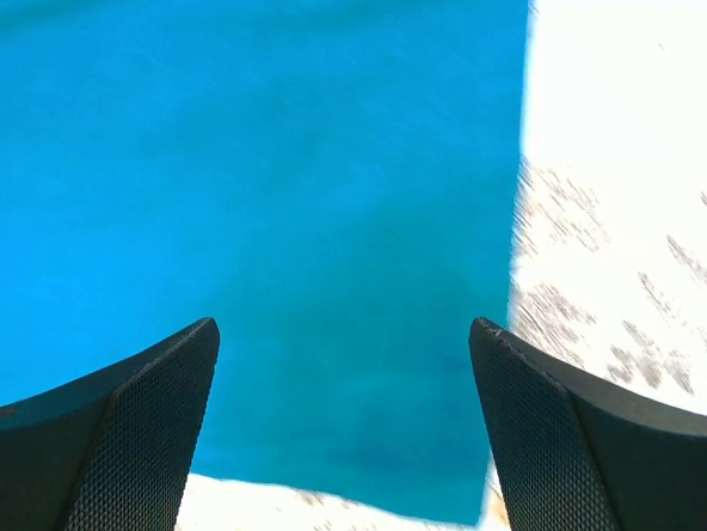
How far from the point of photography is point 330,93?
0.189m

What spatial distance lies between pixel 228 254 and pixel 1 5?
0.142 meters

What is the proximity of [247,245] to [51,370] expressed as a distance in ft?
0.379

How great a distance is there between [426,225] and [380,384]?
0.072 meters

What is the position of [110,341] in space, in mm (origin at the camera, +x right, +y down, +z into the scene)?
(-113, 35, 214)

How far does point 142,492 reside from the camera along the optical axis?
0.095 meters

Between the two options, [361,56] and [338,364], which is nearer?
[361,56]

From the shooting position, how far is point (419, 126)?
0.188 meters

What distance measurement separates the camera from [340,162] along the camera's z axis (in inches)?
7.59

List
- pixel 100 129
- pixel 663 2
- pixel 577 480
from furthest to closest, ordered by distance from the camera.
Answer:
pixel 100 129 > pixel 663 2 > pixel 577 480

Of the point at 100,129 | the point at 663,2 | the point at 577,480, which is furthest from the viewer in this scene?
the point at 100,129

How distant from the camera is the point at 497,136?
0.610 feet

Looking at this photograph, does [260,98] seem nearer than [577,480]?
No

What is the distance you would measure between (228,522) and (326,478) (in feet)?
0.184

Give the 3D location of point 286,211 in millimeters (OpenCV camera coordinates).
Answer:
(-28, -23, 198)

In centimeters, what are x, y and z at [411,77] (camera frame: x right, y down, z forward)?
(2.3, -7.4, 18.5)

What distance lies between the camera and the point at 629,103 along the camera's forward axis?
181 mm

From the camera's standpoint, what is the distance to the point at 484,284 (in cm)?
19.5

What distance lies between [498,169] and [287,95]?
0.090 metres

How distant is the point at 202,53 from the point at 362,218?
0.094 m

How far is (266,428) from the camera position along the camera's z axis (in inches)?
8.41

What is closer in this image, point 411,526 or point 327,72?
point 327,72

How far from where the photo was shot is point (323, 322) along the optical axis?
20.4cm
